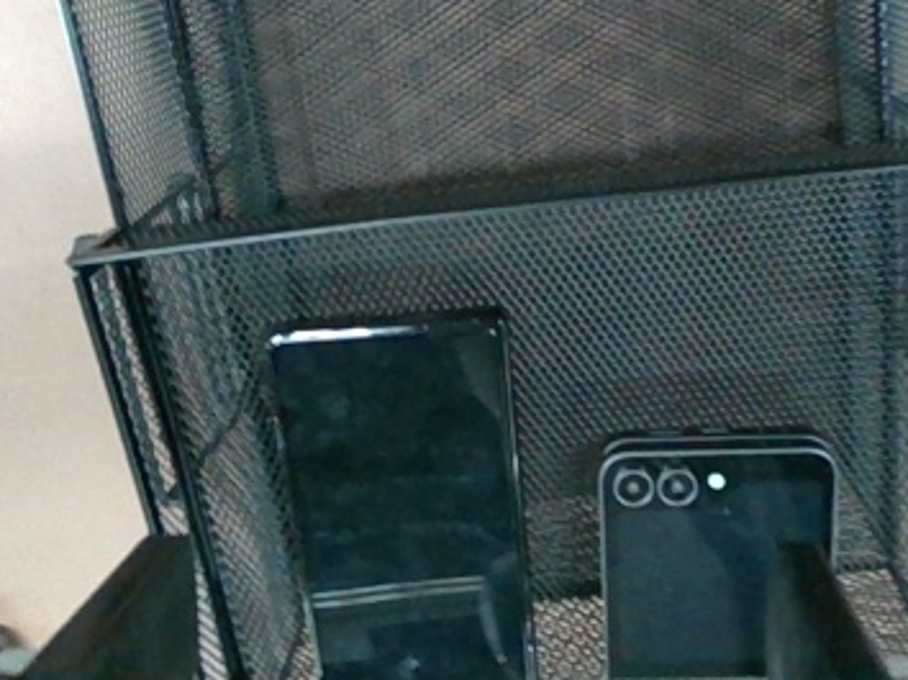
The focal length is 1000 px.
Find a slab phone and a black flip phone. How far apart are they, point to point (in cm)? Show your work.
Slab phone: pixel (401, 532), depth ~ 31.6 cm
Black flip phone: pixel (711, 563), depth ~ 30.3 cm
Difference in the image plane ~ 9.7 cm
Depth difference = 31.6 - 30.3 = 1.3 cm
Distance = sqrt(difference in the image plane**2 + depth difference**2) = sqrt(9.7**2 + 1.3**2) = 9.8 cm
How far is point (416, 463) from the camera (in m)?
0.311
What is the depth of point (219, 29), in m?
0.379
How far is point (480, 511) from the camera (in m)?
0.315
